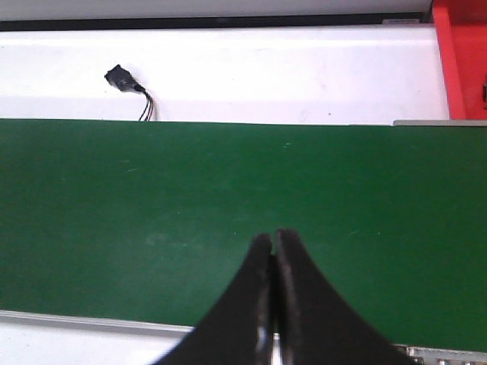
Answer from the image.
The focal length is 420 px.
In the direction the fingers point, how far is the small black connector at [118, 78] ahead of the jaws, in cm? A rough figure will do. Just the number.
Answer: 33
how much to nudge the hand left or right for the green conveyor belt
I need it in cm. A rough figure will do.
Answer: left by 10
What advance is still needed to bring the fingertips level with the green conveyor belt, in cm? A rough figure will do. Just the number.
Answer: 16
